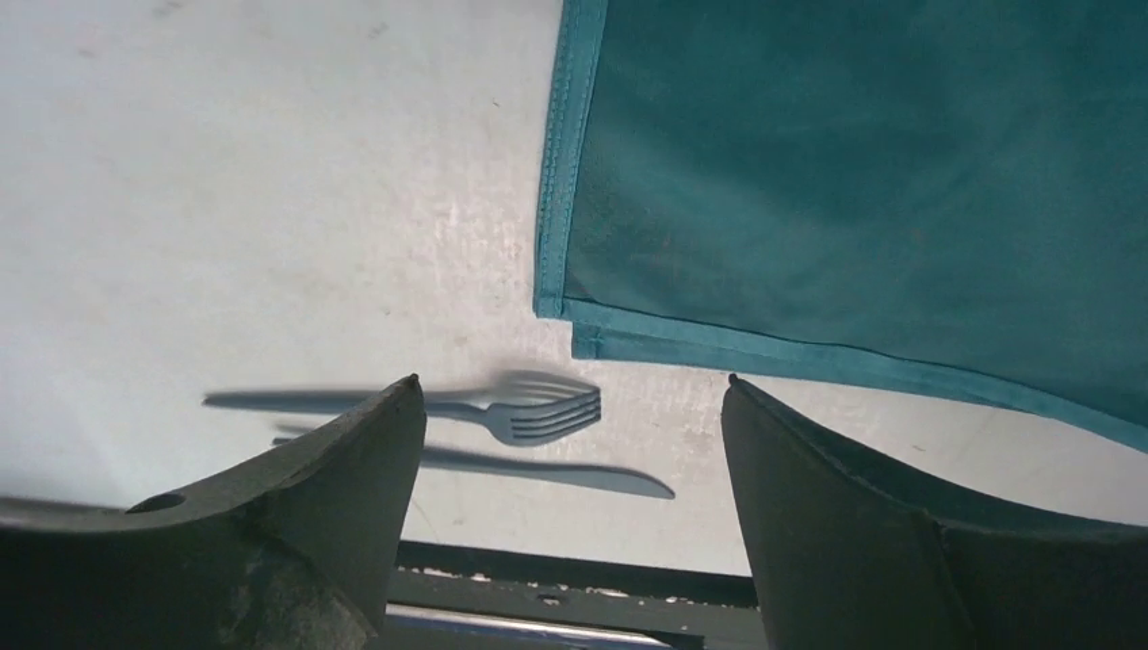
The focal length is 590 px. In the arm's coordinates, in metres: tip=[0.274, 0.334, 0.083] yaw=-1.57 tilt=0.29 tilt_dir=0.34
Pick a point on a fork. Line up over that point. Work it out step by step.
Fork: at (524, 425)
Going straight down, the gripper lands at: (593, 260)
Error right in the picture ≈ -0.027 m
Error up in the picture ≈ -0.080 m
Picture right, in the arm's axes = (cos(yaw), sin(yaw)) = (cos(-1.57), sin(-1.57)) = (0.001, -1.000)
Picture up, in the arm's axes = (-sin(yaw), cos(yaw)) = (1.000, 0.001)
Move = error right × picture right + error up × picture up = -0.027 × (0.001, -1.000) + (-0.080) × (1.000, 0.001) = (-0.080, 0.027) m
New position = tip + move = (0.274, 0.334) + (-0.080, 0.027) = (0.194, 0.361) m
Length of the move = √((-0.080)² + 0.027²) = 0.084 m
Lined up already (within 0.02 m)? 0.084 ≥ 0.02, so no
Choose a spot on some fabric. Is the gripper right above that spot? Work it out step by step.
Fabric: at (842, 195)
Going straight down, the gripper lands at: (593, 260)
Error right in the picture ≈ 0.080 m
Error up in the picture ≈ 0.027 m
Picture right, in the arm's axes = (cos(yaw), sin(yaw)) = (cos(-1.57), sin(-1.57)) = (0.001, -1.000)
Picture up, in the arm's axes = (-sin(yaw), cos(yaw)) = (1.000, 0.001)
Move = error right × picture right + error up × picture up = 0.080 × (0.001, -1.000) + 0.027 × (1.000, 0.001) = (0.027, -0.080) m
New position = tip + move = (0.274, 0.334) + (0.027, -0.080) = (0.301, 0.254) m
Length of the move = √(0.027² + (-0.080)²) = 0.084 m
Lined up (within 0.02 m)? 0.084 ≥ 0.02, so no
